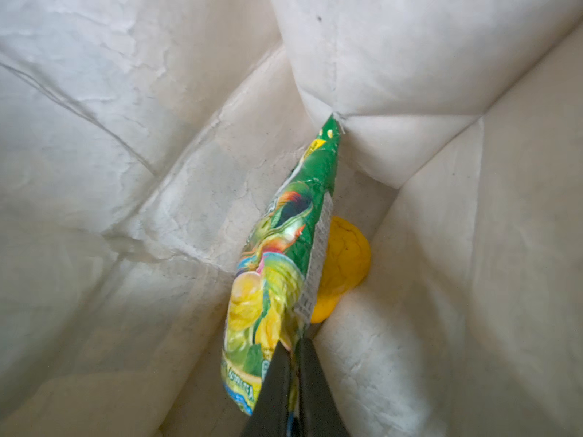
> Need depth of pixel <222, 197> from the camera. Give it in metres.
0.18 metres.
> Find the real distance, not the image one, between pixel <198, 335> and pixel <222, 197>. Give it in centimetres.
12 centimetres.
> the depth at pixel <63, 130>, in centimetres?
10 centimetres.
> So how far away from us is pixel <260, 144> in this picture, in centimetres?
17 centimetres.
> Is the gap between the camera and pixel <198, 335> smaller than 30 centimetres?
Yes.
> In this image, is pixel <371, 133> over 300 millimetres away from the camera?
No.
